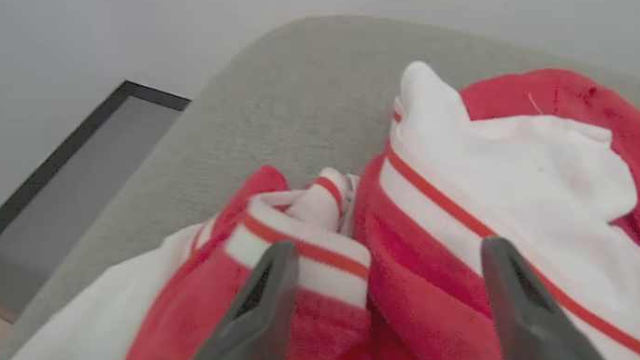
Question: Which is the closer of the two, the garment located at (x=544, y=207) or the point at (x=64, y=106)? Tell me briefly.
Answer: Looks like the garment located at (x=544, y=207).

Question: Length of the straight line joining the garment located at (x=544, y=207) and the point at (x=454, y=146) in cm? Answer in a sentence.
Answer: The distance is about 3.4 centimetres.

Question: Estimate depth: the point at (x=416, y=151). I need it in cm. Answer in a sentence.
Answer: I'd say 14.2 centimetres.

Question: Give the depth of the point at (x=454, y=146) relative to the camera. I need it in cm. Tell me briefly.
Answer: Looks like 14.5 centimetres.

